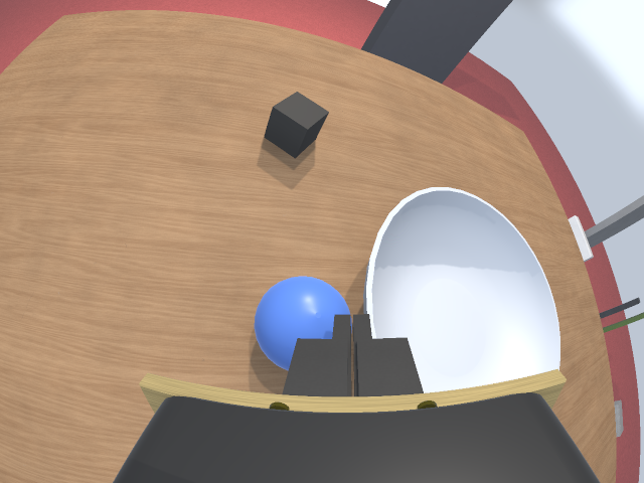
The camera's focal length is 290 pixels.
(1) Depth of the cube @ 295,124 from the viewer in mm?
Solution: 184
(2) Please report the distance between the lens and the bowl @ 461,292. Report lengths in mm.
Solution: 201
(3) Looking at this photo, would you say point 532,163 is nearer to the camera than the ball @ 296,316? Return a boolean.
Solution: False
